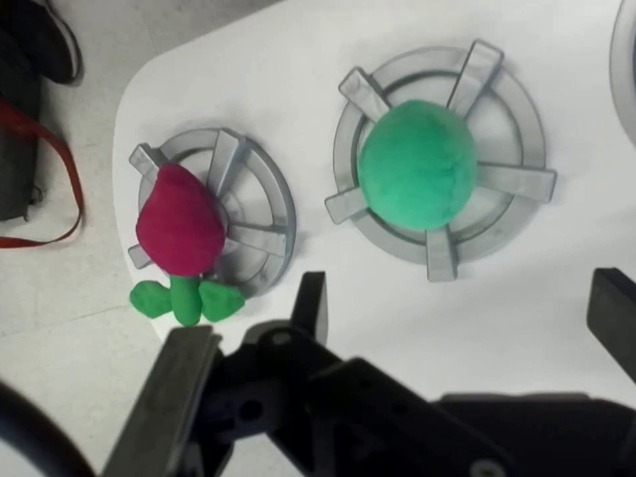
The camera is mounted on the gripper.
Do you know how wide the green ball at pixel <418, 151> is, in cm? Approx. 6.3 centimeters
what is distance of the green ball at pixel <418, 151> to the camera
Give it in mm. Approx. 251 millimeters
